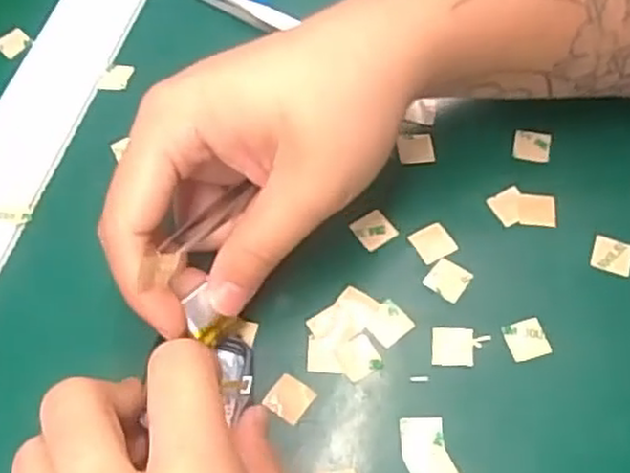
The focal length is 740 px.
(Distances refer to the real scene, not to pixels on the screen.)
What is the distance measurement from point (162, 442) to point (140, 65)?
0.22 meters

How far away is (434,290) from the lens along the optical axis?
29.6 cm

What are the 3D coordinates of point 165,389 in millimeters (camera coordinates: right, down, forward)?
(-42, 43, 206)

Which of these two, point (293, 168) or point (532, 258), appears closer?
point (293, 168)

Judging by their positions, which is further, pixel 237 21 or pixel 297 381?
pixel 237 21

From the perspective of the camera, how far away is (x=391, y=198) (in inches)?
12.51

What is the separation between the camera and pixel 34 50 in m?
0.37

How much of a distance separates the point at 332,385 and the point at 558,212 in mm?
124

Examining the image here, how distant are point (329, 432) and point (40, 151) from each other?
181 millimetres

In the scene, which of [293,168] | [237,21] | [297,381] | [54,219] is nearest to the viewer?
[293,168]

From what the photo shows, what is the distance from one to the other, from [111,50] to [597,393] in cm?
27.0

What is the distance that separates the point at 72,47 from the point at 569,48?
0.23m

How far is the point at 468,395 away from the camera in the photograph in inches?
10.79

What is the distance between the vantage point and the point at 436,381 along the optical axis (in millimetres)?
276

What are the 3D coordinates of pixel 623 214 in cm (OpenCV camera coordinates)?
(13.0, -0.9, 31.3)

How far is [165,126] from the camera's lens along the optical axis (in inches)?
9.37

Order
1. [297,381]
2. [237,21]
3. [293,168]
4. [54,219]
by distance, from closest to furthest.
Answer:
[293,168] → [297,381] → [54,219] → [237,21]

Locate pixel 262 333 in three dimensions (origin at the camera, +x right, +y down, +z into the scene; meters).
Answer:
(-0.021, 0.038, 0.288)

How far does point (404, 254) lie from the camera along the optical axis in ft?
1.00

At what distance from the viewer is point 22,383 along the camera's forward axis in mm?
279

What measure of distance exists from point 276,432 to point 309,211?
0.08 metres

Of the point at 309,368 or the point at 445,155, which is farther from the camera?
the point at 445,155

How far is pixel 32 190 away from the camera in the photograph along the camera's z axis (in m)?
0.32
